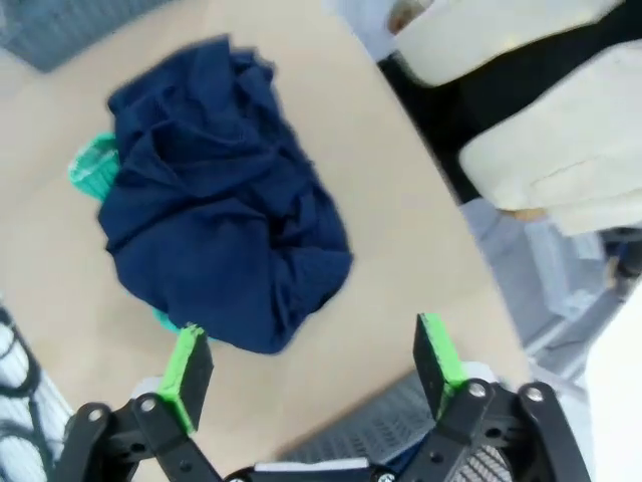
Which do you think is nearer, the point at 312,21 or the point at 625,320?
the point at 312,21

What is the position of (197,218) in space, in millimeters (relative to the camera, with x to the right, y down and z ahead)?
(-87, -21, 247)

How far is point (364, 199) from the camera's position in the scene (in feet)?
1.44

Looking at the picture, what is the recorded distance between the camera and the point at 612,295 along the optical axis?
1.69 metres

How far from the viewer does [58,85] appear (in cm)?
35.5

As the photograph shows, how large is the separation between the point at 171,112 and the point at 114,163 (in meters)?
0.09

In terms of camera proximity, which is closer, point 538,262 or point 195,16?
point 195,16

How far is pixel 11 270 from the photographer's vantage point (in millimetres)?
353

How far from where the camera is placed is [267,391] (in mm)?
427

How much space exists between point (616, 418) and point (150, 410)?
3.156ft

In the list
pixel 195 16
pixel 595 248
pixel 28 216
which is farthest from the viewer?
pixel 595 248

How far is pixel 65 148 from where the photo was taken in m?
0.36

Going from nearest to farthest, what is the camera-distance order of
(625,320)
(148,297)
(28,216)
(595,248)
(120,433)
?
(120,433) < (148,297) < (28,216) < (625,320) < (595,248)

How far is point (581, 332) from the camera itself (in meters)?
1.64

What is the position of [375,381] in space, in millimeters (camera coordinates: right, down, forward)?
(71, 172, 453)

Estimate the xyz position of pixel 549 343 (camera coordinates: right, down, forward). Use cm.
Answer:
(117.5, 49.2, 159.0)

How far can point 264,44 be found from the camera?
1.334 feet

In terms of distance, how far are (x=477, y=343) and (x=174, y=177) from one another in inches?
17.70

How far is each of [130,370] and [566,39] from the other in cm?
66.1

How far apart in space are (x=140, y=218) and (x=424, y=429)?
12.97 inches

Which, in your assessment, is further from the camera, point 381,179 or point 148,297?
point 381,179

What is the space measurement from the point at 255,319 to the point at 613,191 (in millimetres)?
482

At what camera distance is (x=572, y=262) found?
4.870 ft
